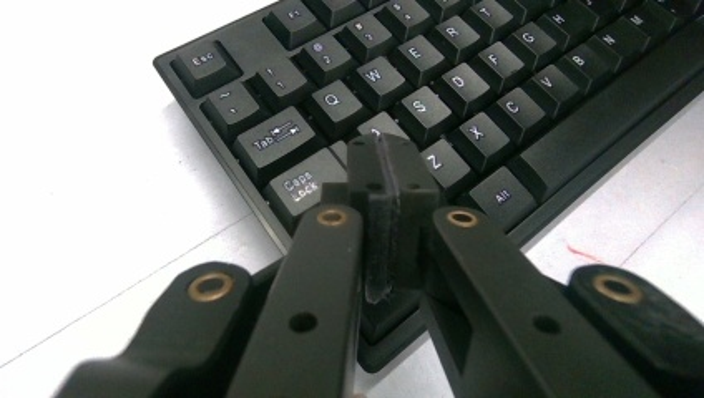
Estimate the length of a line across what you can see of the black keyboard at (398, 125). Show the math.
Physical size ≈ 16.6 cm
Endpoints: (195, 125), (660, 125)
Size in the image = 660 - 195 = 465 px
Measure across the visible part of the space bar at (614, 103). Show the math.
Physical size ≈ 1.6 cm
Endpoints: (604, 90), (632, 125)
Size in the image = sqrt((632 - 604)^2 + (125 - 90)^2) = 45 px
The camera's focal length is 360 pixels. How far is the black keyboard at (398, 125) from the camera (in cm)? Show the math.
Depth = focal length * physical size / size in the image = 360 * 16.6 / 465 = 12.9 cm
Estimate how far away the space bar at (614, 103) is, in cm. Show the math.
Depth = focal length * physical size / size in the image = 360 * 1.6 / 45 = 12.8 cm
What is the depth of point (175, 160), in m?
0.131
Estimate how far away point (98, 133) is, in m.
0.131
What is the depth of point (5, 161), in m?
0.124
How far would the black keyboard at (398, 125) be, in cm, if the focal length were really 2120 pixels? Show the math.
Depth = focal length * physical size / size in the image = 2120 * 16.6 / 465 = 75.7 cm
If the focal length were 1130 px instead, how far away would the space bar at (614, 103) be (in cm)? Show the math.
Depth = focal length * physical size / size in the image = 1130 * 1.6 / 45 = 40.2 cm
